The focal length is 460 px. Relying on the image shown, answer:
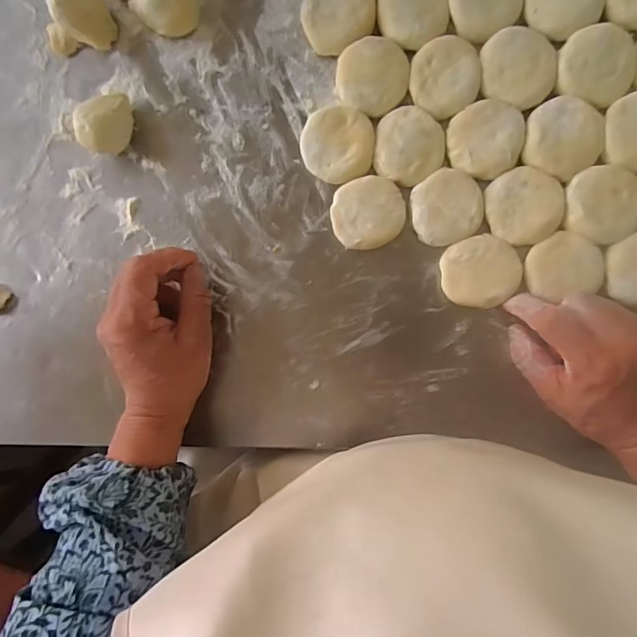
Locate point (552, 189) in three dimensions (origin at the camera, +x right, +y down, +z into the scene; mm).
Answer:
(177, -97, 357)

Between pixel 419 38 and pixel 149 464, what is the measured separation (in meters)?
0.386

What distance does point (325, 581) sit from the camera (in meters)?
0.188

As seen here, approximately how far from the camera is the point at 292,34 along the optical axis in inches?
15.39

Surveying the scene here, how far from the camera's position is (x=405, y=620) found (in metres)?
0.162

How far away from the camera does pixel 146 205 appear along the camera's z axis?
400mm

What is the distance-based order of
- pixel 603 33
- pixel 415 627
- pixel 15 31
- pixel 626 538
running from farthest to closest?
pixel 15 31
pixel 603 33
pixel 626 538
pixel 415 627

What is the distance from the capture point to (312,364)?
0.393 meters

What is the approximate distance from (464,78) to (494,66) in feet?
0.078

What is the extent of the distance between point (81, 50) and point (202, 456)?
1.244ft

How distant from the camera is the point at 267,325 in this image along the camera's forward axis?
39.5 centimetres

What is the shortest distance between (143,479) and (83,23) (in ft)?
1.168

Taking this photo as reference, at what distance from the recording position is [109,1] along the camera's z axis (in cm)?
38.9

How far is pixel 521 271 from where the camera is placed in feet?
1.184

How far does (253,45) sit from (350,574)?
39.6 centimetres

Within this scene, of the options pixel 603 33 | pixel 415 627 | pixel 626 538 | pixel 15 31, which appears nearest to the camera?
pixel 415 627

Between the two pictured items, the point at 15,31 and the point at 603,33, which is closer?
the point at 603,33

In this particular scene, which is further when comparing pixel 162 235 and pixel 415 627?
pixel 162 235

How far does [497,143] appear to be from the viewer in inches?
14.19

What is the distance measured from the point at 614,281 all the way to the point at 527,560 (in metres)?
0.260

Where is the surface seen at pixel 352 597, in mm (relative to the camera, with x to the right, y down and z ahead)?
(14, 112, 178)

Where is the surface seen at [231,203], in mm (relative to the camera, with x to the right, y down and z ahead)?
(-74, -97, 393)

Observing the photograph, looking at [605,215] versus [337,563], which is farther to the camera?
[605,215]
